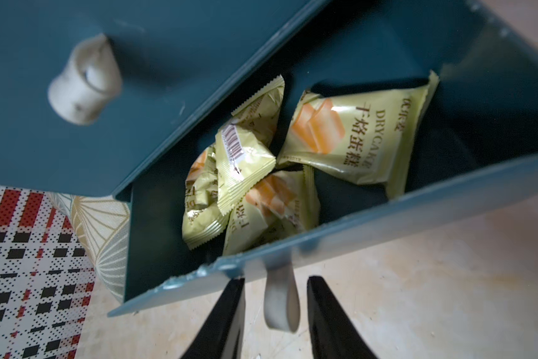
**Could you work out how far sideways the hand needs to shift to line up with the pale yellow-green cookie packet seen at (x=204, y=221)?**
left: 4.7 centimetres

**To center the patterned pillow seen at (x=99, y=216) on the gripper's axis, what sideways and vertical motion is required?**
left: 19.6 centimetres and down: 5.8 centimetres

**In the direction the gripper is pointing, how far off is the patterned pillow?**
12.8 centimetres

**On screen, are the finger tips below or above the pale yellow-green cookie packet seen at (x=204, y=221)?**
below

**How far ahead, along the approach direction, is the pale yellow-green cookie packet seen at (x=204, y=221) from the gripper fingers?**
5.4 centimetres

